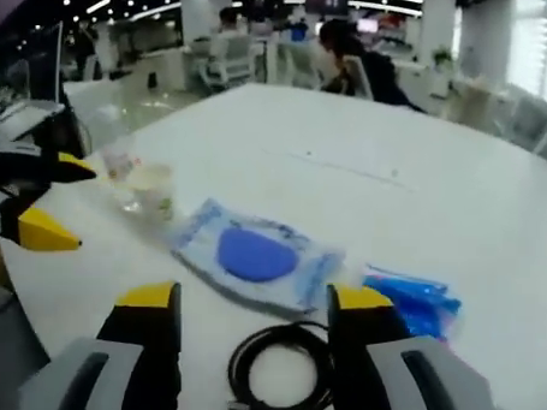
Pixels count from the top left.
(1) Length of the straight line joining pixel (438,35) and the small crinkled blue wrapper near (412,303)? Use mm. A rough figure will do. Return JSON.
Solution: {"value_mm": 5636}
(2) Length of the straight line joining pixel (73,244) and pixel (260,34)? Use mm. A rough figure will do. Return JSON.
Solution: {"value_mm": 3729}
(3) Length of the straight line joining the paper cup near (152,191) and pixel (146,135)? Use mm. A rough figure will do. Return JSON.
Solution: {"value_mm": 432}
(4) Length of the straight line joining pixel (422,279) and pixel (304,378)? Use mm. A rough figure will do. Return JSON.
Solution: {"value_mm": 197}
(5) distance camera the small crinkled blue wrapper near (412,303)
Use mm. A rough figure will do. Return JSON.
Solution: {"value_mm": 238}
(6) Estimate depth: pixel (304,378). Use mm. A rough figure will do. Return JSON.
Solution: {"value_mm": 206}
